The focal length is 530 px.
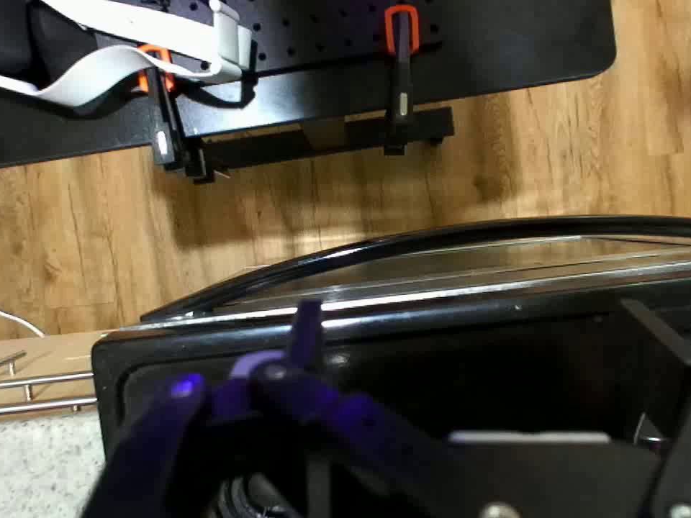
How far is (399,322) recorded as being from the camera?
474mm

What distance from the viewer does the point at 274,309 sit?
0.506m

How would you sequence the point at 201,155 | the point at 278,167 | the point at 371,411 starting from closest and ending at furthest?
the point at 371,411
the point at 201,155
the point at 278,167

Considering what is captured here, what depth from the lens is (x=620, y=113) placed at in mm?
1423

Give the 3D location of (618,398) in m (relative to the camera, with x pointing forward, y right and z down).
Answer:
(0.494, 0.260, 0.133)

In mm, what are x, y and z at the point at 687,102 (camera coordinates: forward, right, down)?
(1419, 937, -430)

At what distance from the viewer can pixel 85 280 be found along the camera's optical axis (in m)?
1.413

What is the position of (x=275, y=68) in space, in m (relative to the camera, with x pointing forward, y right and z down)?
(0.472, -0.062, -0.169)

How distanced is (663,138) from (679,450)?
1625 millimetres

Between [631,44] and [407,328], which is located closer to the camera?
[407,328]

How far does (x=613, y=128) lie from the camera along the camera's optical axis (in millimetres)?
1429

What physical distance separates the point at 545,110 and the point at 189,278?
1.058 meters

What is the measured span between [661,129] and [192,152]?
54.73 inches

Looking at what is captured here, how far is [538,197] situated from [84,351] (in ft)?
3.831

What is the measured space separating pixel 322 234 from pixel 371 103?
0.947 m

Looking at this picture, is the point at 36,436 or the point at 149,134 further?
the point at 36,436

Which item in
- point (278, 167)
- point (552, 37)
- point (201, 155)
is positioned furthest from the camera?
point (278, 167)

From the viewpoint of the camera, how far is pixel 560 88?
4.638 ft

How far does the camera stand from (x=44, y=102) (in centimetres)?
48.4

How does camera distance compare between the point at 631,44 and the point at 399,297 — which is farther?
the point at 631,44

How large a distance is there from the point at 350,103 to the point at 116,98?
0.209m

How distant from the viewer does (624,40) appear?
4.594 ft

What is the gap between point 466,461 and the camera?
0.082m
